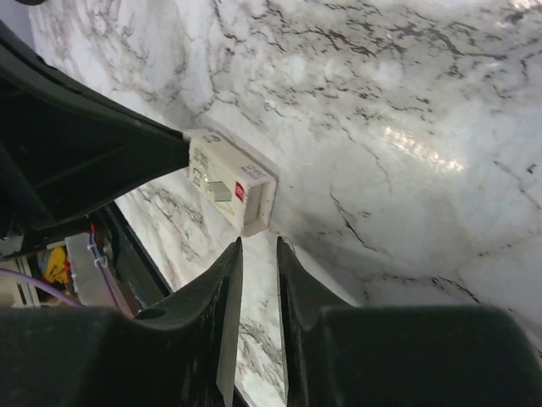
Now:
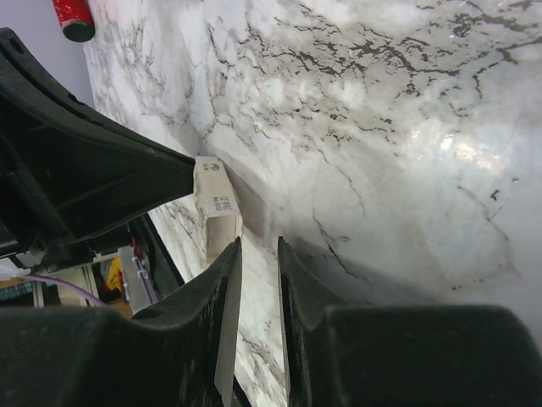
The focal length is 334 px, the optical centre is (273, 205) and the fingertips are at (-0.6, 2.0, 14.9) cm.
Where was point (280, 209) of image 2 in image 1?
[291, 187]
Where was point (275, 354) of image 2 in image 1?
[270, 333]
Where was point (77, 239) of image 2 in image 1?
[57, 222]
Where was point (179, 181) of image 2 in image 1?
[168, 157]
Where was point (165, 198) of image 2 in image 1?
[151, 175]
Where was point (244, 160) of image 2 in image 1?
[249, 139]
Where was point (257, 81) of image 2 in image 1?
[273, 58]
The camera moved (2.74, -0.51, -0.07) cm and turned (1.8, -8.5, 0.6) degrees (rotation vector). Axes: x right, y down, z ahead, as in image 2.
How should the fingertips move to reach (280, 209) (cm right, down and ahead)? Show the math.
Match in image 1: (291, 187)
Lens distortion: small
With the camera's turn undone = (291, 187) rotated by (-1.8, 8.5, -0.6) degrees = (341, 197)
Disparity in x = 341 − 280 = 61 px
Pixels from centre = 341 − 273 = 68 px
Depth = (focal length × move right − pixels from centre × move ahead) ÷ disparity = (334 × 2.74 − 68 × (-0.07)) ÷ 61 = (915.16 − (-4.76)) ÷ 61 = 919.92 ÷ 61 = 15.1 cm
Right of the camera = (x − centre x) × depth ÷ focal length = (280 − 273) × 15.1 ÷ 334 = 0.3 cm
Down from the camera = (y − centre y) × depth ÷ focal length = (209 − 205) × 15.1 ÷ 334 = 0.2 cm
From the fingertips = (right, down, depth) − fingertips = (0.3, 0.2, 15.1) − (-0.6, 2.0, 14.9) = (0.9, -1.8, 0.2) cm
Between the fingers? maybe
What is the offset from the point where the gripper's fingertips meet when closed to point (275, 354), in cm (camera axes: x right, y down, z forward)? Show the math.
Match in image 1: (270, 333)
Lens distortion: small
With the camera's turn undone = (270, 333) rotated by (-1.8, 8.5, -0.6) degrees = (322, 346)
Disparity in x = 322 − 275 = 47 px
Pixels from centre = 322 − 273 = 49 px
Depth = (focal length × move right − pixels from centre × move ahead) ÷ disparity = (334 × 2.74 − 49 × (-0.07)) ÷ 47 = (915.16 − (-3.43)) ÷ 47 = 918.59 ÷ 47 = 19.5 cm
Right of the camera = (x − centre x) × depth ÷ focal length = (275 − 273) × 19.5 ÷ 334 = 0.1 cm
Down from the camera = (y − centre y) × depth ÷ focal length = (354 − 205) × 19.5 ÷ 334 = 8.7 cm
From the fingertips = (right, down, depth) − fingertips = (0.1, 8.7, 19.5) − (-0.6, 2.0, 14.9) = (0.7, 6.7, 4.6) cm
Between the fingers? no
